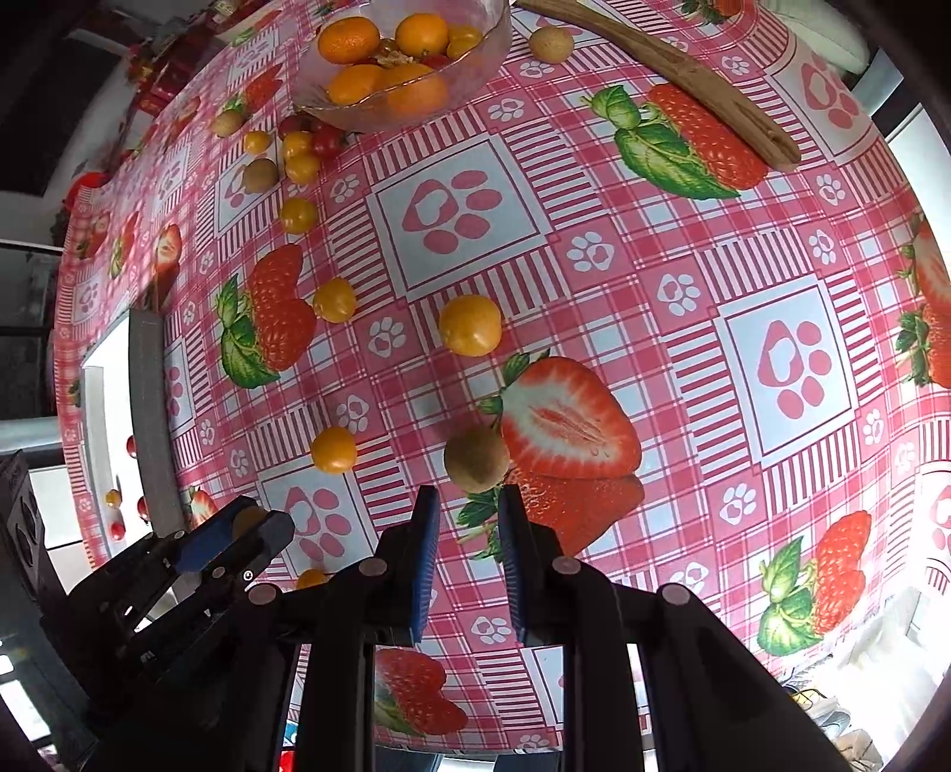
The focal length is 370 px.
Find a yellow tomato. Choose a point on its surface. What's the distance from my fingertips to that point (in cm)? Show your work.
Where the fingertips would meet: at (469, 506), depth ~ 12.9 cm
Yellow tomato: at (470, 320), depth ~ 13.3 cm
Ahead = object depth - fingertip depth = 13.3 - 12.9 = 0.4 cm
Right of the fingertips ~ 0.0 cm
Down from the fingertips ~ -6.8 cm
Total distance = sqrt(ahead**2 + right**2 + down**2) = sqrt(0.4**2 + 0.0**2 + (-6.8)**2) = 6.8 cm
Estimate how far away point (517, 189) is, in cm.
14.5
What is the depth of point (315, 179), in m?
0.177
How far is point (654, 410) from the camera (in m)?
0.134
